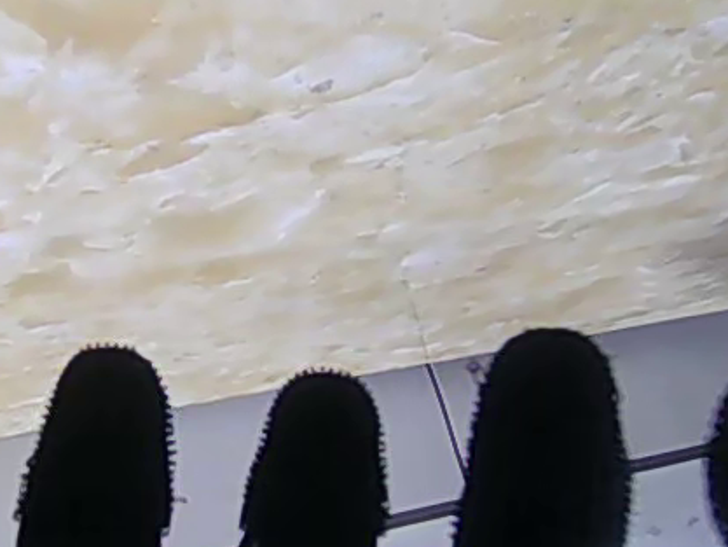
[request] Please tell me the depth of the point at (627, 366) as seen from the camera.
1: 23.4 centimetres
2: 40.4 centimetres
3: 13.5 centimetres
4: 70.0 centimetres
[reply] 4
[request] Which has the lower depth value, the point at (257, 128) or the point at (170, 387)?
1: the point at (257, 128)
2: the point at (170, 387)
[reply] 1
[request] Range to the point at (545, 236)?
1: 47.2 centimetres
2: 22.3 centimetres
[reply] 1
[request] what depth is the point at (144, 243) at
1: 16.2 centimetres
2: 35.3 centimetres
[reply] 2
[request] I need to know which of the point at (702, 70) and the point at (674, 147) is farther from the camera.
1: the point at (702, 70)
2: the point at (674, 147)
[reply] 2
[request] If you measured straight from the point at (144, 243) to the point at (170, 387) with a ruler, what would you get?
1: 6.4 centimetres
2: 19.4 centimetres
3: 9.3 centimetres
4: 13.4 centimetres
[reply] 2
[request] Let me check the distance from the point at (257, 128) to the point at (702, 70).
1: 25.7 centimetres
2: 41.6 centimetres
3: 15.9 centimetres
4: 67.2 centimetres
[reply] 3
